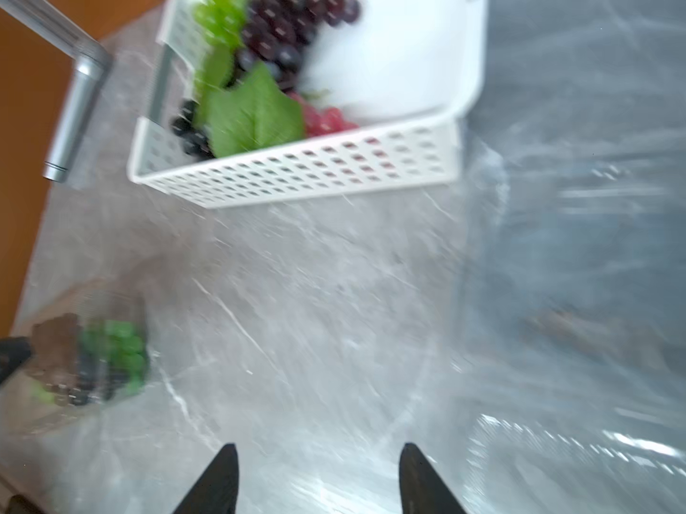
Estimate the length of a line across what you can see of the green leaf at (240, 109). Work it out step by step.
Real size ≈ 6.6 cm
Endpoints: (209, 116), (292, 99)
Size in pixels = √((292 - 209)² + (116 - 99)²) = 85 px
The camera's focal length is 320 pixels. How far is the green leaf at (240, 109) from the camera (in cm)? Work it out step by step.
Depth = focal length · real size / size in pixels = 320 · 6.6 / 85 = 24.8 cm
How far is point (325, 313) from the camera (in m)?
0.27
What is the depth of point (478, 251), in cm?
22.3
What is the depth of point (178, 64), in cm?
34.6
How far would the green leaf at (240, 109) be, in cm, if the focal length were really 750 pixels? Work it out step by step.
Depth = focal length · real size / size in pixels = 750 · 6.6 / 85 = 58.2 cm
